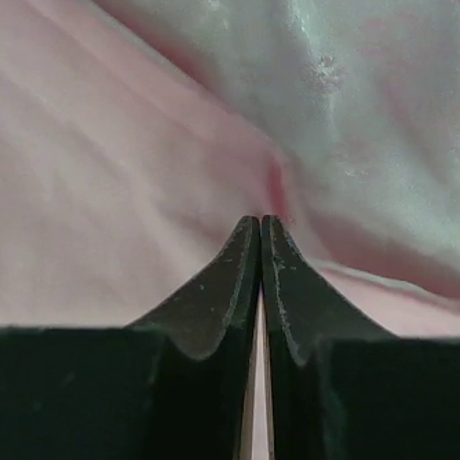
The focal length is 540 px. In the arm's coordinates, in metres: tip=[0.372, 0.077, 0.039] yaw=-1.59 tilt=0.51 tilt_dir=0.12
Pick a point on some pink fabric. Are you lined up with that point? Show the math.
Pink fabric: at (419, 39)
Going straight down, the gripper lands at: (264, 207)
Gap right in the image: about 0.040 m
Gap up in the image: about 0.050 m
Image right, in the arm's axes = (cos(yaw), sin(yaw)) = (cos(-1.59), sin(-1.59)) = (-0.019, -1.000)
Image up, in the arm's axes = (-sin(yaw), cos(yaw)) = (1.000, -0.019)
Move = gap right * image right + gap up * image up = 0.040 * (-0.019, -1.000) + 0.050 * (1.000, -0.019) = (0.049, -0.041) m
New position = tip + move = (0.372, 0.077) + (0.049, -0.041) = (0.421, 0.036) m
Length of the move = sqrt(0.049^2 + (-0.041)^2) = 0.064 m
Lined up (within 0.02 m)? 0.064 >= 0.02, so no
